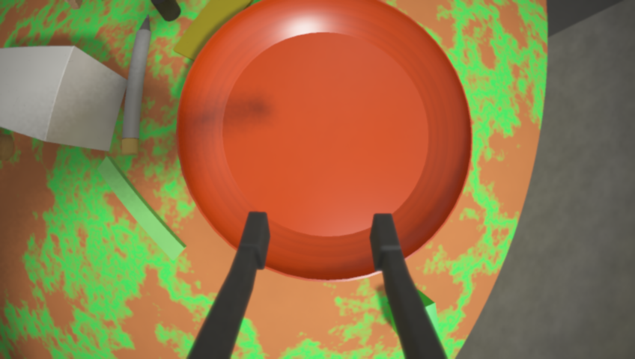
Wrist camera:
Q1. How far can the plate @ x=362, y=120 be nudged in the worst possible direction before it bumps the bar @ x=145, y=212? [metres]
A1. 0.04 m

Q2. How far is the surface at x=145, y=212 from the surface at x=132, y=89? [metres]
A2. 0.10 m

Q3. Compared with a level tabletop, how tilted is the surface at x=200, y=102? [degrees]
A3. 44 degrees

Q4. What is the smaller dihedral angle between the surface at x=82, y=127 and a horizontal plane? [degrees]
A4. 90 degrees

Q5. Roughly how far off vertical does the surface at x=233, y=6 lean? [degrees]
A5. 90 degrees

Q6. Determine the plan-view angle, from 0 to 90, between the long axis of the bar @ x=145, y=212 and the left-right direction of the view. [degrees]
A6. 45 degrees

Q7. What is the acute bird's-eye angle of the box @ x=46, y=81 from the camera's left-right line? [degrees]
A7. 13 degrees

